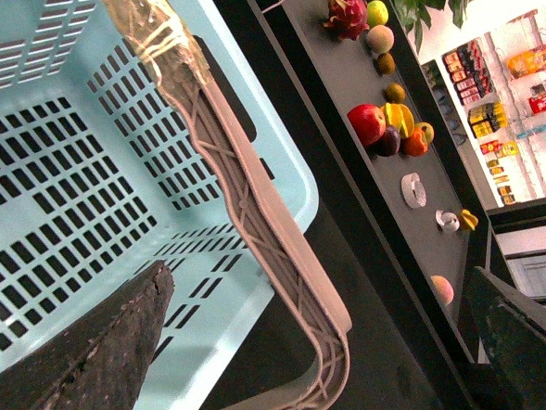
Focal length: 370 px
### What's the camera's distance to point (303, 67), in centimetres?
The camera is separated from point (303, 67) by 71.9 centimetres.

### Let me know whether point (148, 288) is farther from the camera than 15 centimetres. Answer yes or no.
No

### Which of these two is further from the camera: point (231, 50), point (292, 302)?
For point (231, 50) versus point (292, 302), the deeper object is point (231, 50).

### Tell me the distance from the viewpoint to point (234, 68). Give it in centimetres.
Looking through the camera, point (234, 68) is about 33.8 centimetres away.

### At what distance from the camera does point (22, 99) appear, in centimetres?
The distance from the camera to point (22, 99) is 36.9 centimetres.

